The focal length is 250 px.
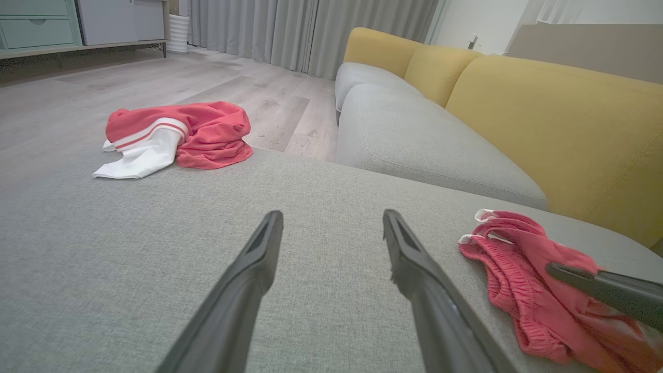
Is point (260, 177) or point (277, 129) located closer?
point (260, 177)

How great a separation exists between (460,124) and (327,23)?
290.6cm

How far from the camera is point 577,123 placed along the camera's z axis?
2.310 ft

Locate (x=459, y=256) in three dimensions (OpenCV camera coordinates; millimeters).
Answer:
(146, 67, 288)

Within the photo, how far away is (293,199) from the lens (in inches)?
12.44

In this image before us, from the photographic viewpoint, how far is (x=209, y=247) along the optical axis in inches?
9.05

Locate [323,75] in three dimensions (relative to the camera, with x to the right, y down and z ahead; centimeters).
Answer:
(-11.3, -170.0, 350.4)

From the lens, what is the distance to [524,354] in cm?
20.7

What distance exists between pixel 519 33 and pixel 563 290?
1.94m

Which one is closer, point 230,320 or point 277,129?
point 230,320

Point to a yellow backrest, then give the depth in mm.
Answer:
(544, 119), 821 mm

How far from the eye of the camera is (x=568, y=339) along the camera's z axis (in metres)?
0.19

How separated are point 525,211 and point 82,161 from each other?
0.70 metres

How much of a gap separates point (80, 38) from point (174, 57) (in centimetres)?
105.3

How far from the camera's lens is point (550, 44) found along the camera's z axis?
1.25 meters

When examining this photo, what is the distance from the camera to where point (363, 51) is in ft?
8.55

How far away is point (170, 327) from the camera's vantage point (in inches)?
6.76

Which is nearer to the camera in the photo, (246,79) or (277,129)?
(277,129)
